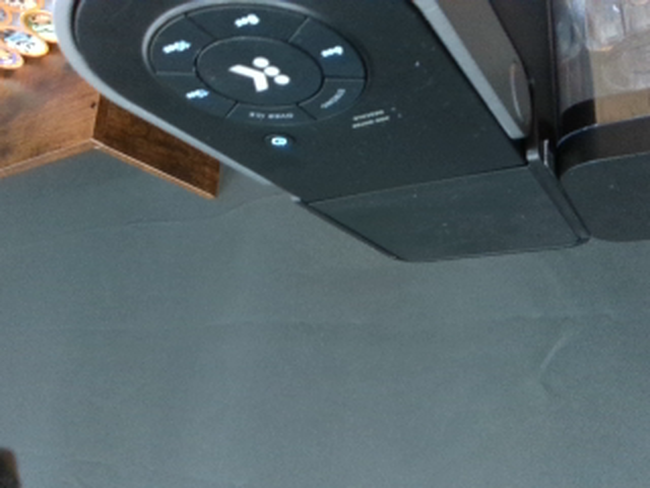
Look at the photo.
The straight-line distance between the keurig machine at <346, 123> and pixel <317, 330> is 34.9 cm.
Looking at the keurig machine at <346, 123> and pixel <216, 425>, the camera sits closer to the keurig machine at <346, 123>.
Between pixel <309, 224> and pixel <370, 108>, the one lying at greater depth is pixel <309, 224>.
